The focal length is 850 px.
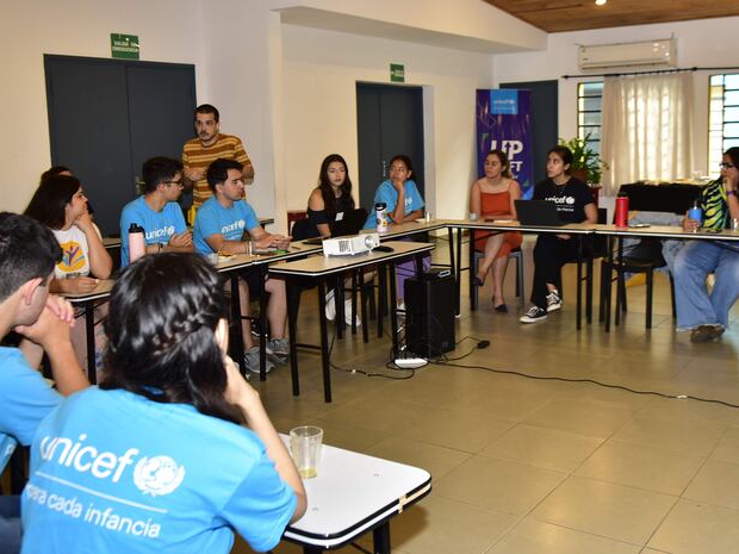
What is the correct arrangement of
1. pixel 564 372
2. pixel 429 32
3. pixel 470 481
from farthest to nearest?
pixel 429 32 → pixel 564 372 → pixel 470 481

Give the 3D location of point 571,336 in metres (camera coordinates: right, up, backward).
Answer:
(1.36, -0.40, -5.71)

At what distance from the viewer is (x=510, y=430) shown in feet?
12.9

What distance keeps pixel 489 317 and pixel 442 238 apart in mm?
4612

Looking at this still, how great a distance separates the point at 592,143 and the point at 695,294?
6448 mm

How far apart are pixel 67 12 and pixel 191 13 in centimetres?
131

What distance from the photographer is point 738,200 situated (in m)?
5.56

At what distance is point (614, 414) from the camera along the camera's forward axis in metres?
4.12

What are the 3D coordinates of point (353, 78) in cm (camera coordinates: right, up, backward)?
(-18, 219, -934)

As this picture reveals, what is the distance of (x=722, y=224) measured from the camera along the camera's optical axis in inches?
219

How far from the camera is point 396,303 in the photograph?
19.2ft

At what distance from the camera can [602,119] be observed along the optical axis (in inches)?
442

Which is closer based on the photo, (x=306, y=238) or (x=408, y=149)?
(x=306, y=238)

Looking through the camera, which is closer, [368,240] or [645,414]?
[645,414]

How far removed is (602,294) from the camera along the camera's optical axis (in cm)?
605

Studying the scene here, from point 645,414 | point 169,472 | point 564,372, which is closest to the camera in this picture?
point 169,472

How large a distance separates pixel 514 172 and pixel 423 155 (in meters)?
1.46

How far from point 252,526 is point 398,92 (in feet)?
31.2

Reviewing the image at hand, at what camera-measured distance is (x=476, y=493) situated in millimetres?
3258

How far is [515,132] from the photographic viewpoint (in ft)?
38.0

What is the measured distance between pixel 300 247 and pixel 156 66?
2991 mm

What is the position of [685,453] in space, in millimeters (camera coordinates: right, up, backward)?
(1335, -744, -3590)

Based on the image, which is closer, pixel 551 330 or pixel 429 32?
pixel 551 330
